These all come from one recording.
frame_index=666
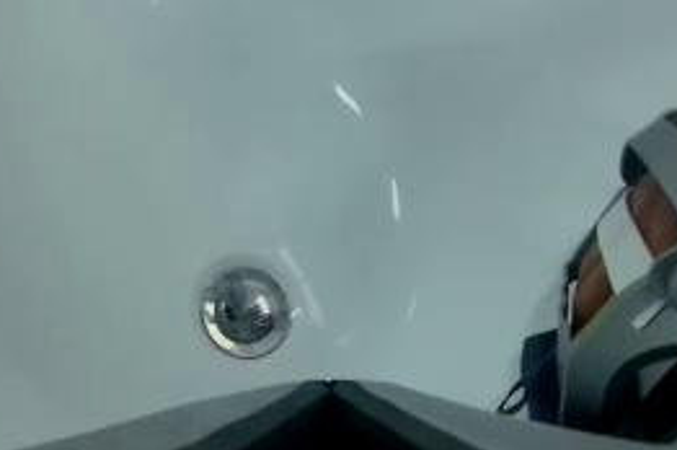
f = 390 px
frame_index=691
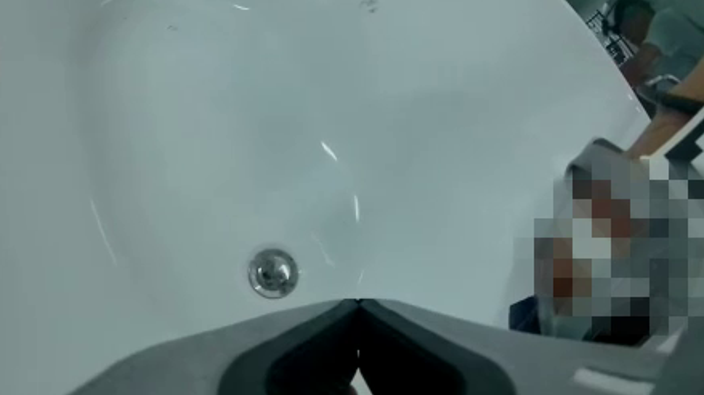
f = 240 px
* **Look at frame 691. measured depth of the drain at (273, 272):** 0.323 m
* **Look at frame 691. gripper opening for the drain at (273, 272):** 0.071 m
